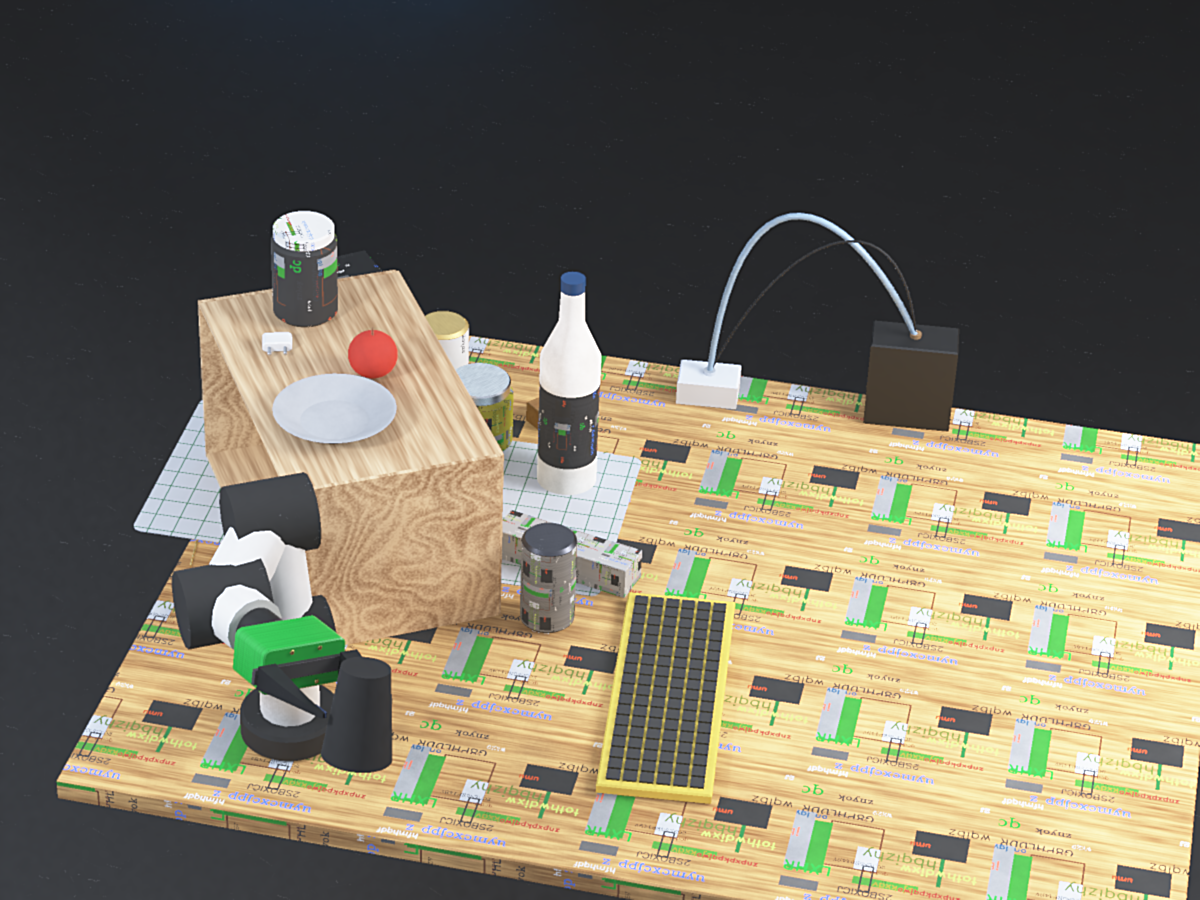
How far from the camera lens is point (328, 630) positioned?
3281 millimetres

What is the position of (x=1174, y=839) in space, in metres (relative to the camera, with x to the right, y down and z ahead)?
(0.639, 0.433, 3.433)

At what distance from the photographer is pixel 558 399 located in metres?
3.85

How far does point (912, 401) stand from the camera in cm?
405.3

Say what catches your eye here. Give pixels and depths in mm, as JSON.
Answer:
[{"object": "can", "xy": [548, 577], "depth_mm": 3644}, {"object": "cup", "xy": [360, 718], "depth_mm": 3134}]

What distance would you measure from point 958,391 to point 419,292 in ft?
3.26

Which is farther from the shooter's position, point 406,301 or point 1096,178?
point 1096,178

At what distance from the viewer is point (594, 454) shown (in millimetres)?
3918

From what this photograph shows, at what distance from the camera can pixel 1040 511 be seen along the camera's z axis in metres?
3.94

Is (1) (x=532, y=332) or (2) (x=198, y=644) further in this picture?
(1) (x=532, y=332)

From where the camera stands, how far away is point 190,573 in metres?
3.35

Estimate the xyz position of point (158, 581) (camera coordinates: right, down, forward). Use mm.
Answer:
(-697, 207, 4869)

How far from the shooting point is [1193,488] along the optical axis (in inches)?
157.04

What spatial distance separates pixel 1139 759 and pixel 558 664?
0.68 meters

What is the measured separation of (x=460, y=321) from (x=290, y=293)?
1.084ft

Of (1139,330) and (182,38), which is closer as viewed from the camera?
(1139,330)

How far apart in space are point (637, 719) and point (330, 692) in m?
0.35

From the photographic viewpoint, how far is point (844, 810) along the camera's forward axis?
11.330 ft
